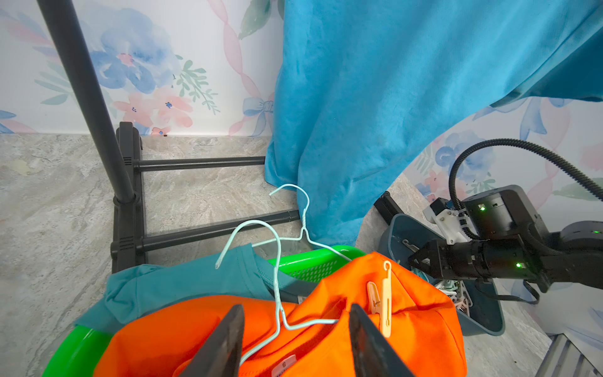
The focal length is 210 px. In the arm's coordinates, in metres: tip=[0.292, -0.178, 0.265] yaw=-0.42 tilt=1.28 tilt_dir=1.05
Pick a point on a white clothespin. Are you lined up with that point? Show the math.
White clothespin: at (380, 305)
Spot straight below the gripper: (250, 362)
Gap right in the picture ≈ 0.146 m
Gap up in the picture ≈ 0.058 m
Picture right, in the arm's axes = (cos(yaw), sin(yaw)) = (cos(-0.42), sin(-0.42)) = (0.913, -0.408)
Picture up, in the arm's axes = (-sin(yaw), cos(yaw)) = (0.408, 0.913)
Move = gap right * picture right + gap up * picture up = 0.146 * (0.913, -0.408) + 0.058 * (0.408, 0.913) = (0.157, -0.007) m
Target = tip + move = (0.292, -0.178) + (0.157, -0.007) = (0.449, -0.185) m
Distance to move = sqrt(0.157^2 + (-0.007)^2) = 0.157 m
Lined up (within 0.02 m)? 0.157 >= 0.02, so no
